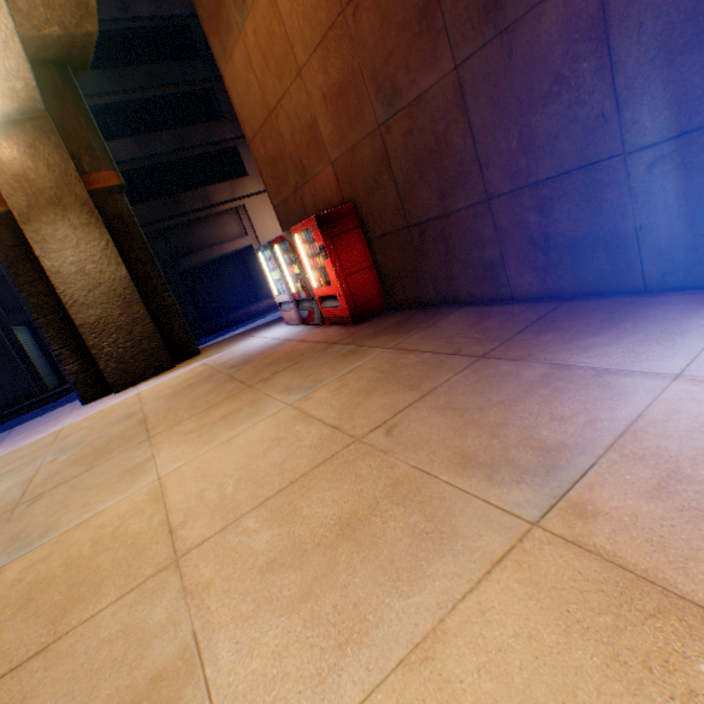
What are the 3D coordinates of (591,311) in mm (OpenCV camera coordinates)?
(2369, -409, 3910)

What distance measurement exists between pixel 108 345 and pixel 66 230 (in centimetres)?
272

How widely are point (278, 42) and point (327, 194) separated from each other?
2.59 m

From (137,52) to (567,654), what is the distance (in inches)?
1041

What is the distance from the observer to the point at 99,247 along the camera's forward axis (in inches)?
345

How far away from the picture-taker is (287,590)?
1.92 meters

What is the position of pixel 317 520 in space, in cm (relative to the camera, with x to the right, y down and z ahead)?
(-22, 102, 234)

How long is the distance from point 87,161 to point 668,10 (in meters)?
10.6

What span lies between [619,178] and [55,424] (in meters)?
10.6

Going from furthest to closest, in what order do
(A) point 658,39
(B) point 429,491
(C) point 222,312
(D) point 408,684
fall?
(C) point 222,312, (A) point 658,39, (B) point 429,491, (D) point 408,684

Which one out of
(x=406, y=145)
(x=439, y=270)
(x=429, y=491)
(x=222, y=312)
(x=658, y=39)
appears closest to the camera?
(x=429, y=491)

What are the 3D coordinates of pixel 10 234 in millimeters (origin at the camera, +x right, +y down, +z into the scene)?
(-7545, -2602, 8211)

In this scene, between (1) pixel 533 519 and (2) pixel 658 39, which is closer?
(1) pixel 533 519

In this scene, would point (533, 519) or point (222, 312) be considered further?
point (222, 312)

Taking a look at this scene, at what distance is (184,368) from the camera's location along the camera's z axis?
9.13 m

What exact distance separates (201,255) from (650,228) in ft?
68.0

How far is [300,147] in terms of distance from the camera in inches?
294

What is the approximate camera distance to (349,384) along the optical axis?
432 cm

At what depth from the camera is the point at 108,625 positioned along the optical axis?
2.10m

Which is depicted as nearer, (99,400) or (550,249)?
(550,249)

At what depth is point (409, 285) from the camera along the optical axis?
6665 millimetres

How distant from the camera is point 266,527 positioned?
2.44 meters

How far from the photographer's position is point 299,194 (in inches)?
326
